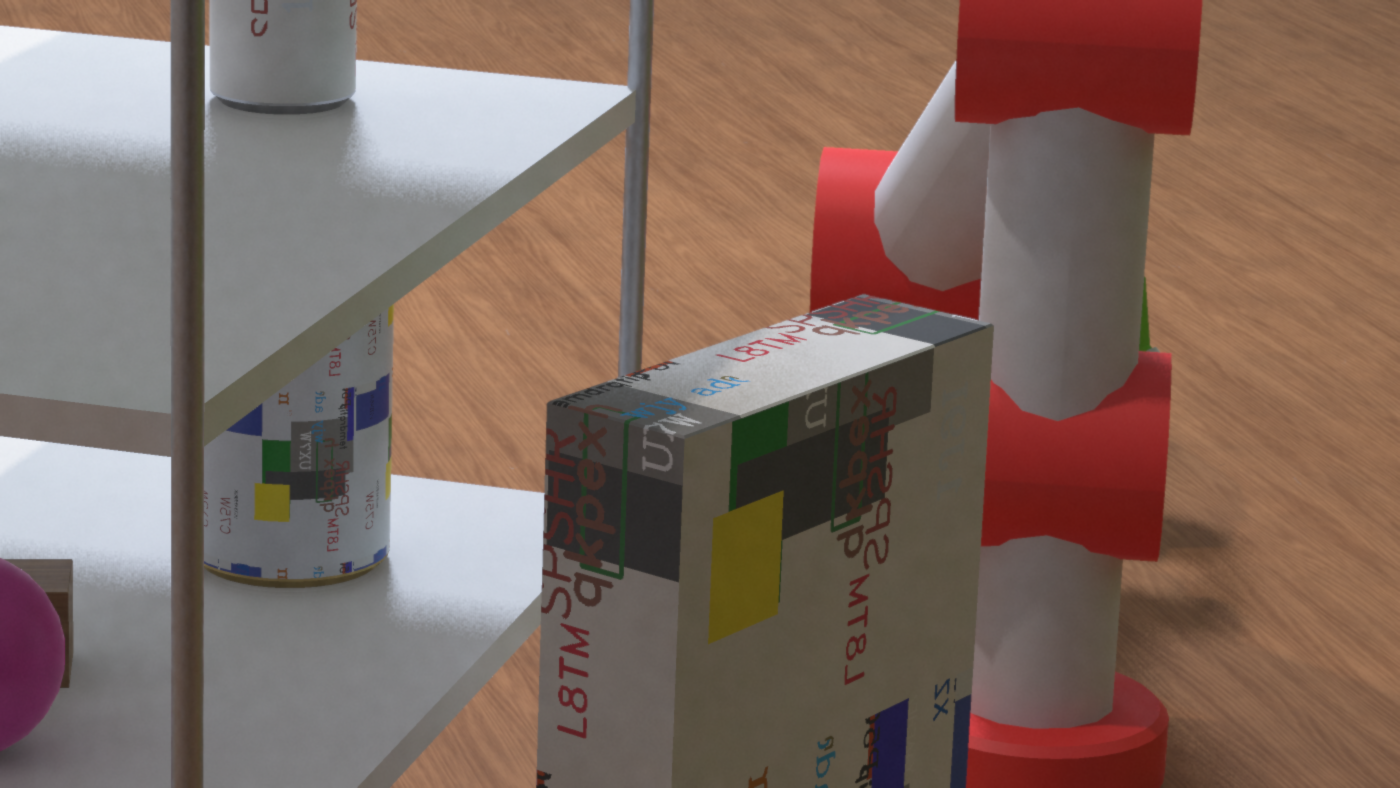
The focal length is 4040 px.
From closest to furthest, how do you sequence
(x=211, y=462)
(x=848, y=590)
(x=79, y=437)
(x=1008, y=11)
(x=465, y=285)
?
(x=79, y=437) < (x=848, y=590) < (x=211, y=462) < (x=1008, y=11) < (x=465, y=285)

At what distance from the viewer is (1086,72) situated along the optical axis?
1639 mm

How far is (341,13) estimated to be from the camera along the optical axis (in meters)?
1.453

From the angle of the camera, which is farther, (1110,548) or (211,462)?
(1110,548)

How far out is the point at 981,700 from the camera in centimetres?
175.5

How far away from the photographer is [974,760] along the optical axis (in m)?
1.733

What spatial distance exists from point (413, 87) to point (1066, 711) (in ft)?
1.433

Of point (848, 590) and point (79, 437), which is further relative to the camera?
point (848, 590)

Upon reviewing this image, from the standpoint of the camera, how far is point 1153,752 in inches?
68.99

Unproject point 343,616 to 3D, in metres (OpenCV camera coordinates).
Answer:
(-0.127, 0.079, 1.436)

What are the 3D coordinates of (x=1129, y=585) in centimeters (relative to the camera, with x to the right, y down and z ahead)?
(21.6, 9.6, 203.4)

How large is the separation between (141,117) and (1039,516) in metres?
0.461

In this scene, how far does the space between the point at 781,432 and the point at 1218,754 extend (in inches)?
23.04

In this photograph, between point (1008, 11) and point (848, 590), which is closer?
point (848, 590)

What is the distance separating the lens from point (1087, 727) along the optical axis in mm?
1749

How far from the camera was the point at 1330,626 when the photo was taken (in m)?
1.987

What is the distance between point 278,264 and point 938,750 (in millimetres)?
312

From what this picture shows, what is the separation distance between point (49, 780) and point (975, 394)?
1.119 feet

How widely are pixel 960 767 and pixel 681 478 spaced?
0.228 m

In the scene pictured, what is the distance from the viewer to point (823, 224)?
182.7 cm

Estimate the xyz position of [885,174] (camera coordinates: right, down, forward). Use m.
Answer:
(0.084, -0.099, 1.820)

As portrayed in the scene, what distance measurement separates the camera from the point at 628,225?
1.533 meters

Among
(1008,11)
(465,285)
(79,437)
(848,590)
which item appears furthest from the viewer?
(465,285)
